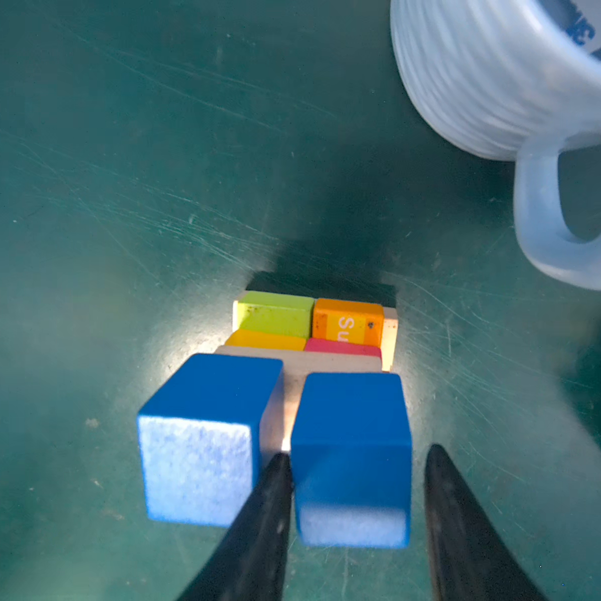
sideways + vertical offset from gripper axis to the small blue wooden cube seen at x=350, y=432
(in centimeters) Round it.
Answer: Right 0 centimeters, up 2 centimeters.
